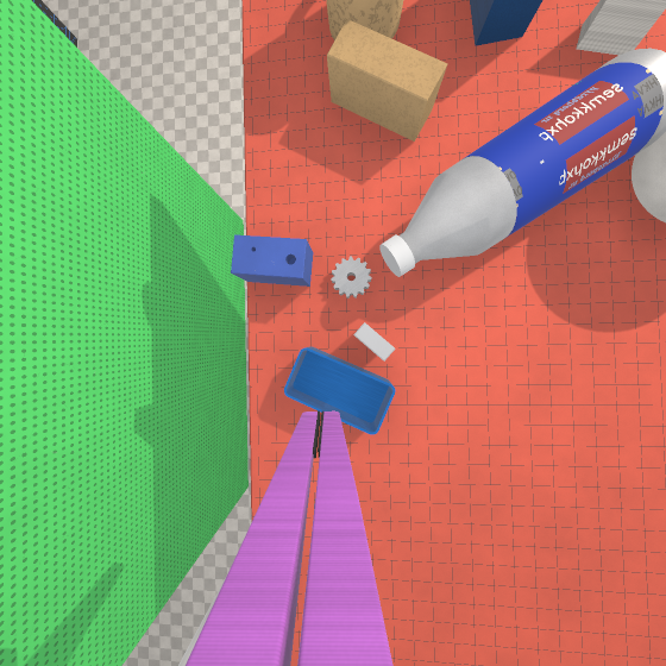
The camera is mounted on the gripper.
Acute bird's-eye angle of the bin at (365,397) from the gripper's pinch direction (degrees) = 25
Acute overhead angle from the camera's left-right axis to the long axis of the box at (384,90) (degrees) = 29
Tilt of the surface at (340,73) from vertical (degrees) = 0
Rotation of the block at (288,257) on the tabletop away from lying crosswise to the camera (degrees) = 5
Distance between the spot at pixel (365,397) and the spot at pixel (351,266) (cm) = 12.2
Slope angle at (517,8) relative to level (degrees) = 90
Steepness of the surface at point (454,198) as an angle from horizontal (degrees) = 31
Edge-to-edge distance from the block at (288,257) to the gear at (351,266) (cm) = 2.1
